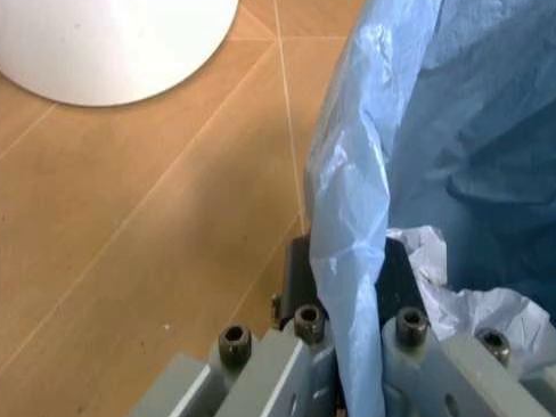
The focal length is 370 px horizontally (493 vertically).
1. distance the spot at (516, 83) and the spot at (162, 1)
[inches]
roughly 13.4 inches
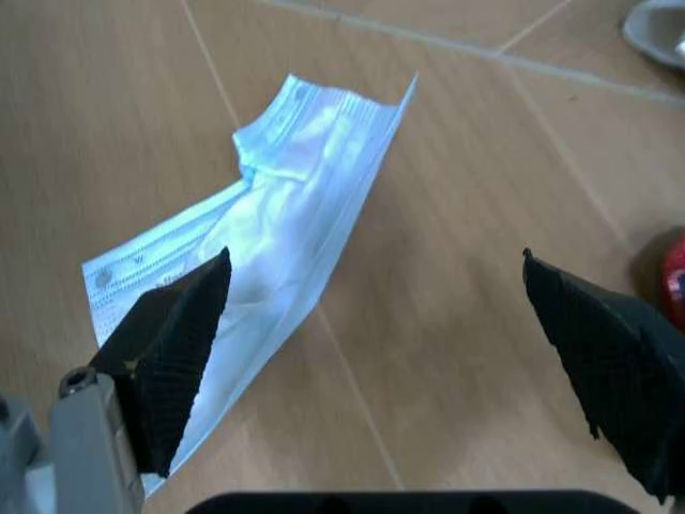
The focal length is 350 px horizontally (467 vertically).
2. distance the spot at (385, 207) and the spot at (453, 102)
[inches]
roughly 2.5 inches
